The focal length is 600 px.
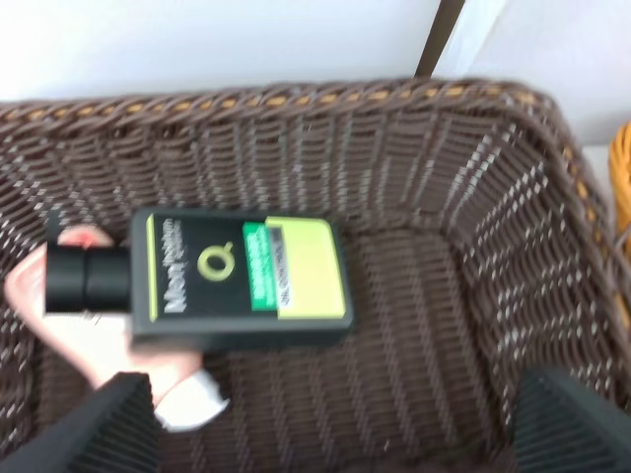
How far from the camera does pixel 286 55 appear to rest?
303 mm

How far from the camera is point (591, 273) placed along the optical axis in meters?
0.253

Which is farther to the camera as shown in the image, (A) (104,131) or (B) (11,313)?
(B) (11,313)

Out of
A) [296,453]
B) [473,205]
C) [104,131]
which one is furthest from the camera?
[473,205]

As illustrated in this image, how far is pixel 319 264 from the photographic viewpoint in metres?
0.287

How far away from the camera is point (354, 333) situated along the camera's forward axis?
31.7cm

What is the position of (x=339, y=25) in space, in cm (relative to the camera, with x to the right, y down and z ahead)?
(0.9, -10.4, 29.0)

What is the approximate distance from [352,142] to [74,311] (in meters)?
0.146

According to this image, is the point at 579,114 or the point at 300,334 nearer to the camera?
the point at 300,334

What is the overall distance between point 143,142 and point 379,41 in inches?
5.01

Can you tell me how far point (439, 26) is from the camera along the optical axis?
295 millimetres

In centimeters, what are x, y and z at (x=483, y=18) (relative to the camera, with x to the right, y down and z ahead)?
(7.2, -9.8, 26.5)

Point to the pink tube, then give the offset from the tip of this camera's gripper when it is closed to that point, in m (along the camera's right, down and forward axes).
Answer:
(74,325), offset (-0.116, 0.009, 0.152)

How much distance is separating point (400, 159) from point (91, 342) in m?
0.171

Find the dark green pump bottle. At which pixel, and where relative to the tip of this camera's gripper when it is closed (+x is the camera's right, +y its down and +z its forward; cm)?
(238,281), offset (-4.0, -1.2, 14.5)

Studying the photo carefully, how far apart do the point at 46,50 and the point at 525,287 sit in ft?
0.828

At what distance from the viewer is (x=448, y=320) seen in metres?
0.324

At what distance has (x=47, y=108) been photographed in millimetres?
259

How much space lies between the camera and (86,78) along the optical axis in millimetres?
300
